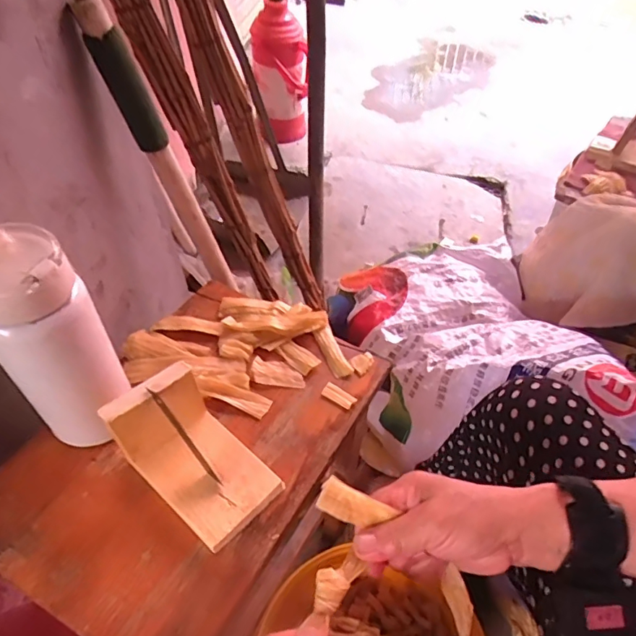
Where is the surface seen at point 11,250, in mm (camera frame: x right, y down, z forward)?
(-199, -42, 348)

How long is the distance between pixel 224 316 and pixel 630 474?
1.392 ft

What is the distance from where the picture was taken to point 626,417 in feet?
1.629

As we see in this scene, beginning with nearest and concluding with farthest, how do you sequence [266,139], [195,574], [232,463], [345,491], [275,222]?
1. [345,491]
2. [195,574]
3. [232,463]
4. [275,222]
5. [266,139]

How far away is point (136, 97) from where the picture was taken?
1.571 ft

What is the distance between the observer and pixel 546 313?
0.964 m

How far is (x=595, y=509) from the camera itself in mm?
298

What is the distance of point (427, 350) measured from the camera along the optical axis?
746 millimetres

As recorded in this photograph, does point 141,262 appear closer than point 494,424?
No

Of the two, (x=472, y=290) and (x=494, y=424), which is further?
(x=472, y=290)

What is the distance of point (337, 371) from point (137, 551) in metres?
0.240

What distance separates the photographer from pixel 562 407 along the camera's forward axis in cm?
42.8

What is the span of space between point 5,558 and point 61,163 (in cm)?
31.6

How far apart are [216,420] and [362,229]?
2.998 feet

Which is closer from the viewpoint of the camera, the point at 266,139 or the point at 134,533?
the point at 134,533

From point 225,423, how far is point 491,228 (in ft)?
3.599

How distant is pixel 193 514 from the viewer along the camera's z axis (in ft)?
1.291

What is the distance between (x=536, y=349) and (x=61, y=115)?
0.611 meters

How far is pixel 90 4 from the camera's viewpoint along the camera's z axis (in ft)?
1.414

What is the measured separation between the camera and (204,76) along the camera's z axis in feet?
2.401

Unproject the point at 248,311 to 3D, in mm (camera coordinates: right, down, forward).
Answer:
(-74, -5, 556)

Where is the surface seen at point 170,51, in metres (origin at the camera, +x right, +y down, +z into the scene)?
(-0.189, -0.342, 0.696)

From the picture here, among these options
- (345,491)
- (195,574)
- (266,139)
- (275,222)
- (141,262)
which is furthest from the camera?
(266,139)
